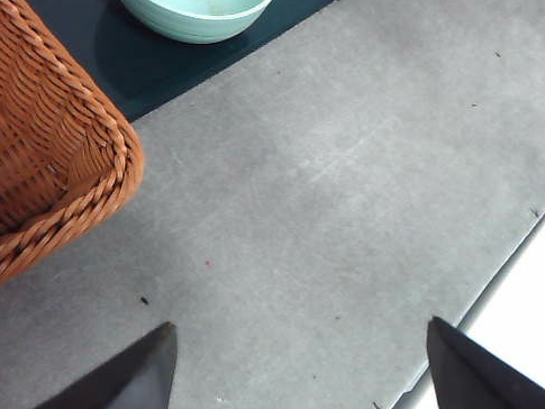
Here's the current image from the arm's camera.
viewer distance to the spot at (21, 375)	27.3 cm.
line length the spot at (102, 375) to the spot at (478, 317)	32.9 cm.
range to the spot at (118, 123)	27.1 cm.
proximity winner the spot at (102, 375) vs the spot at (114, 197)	The spot at (102, 375).
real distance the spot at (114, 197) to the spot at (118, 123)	4.1 cm.
